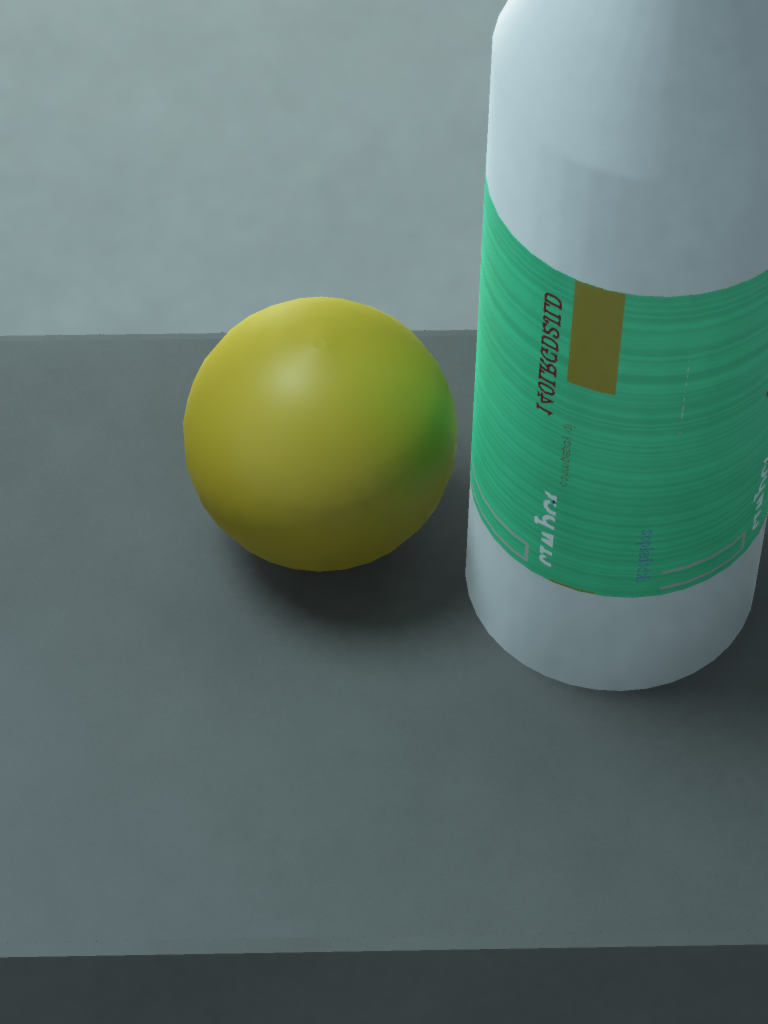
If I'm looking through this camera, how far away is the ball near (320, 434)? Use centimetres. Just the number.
78.7
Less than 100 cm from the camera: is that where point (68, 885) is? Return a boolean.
true
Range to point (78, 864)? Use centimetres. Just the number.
78.3
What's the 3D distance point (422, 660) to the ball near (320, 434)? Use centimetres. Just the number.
7.2
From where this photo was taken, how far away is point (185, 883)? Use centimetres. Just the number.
78.0
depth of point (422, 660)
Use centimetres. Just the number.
82.2
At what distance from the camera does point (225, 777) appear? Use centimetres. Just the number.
79.9
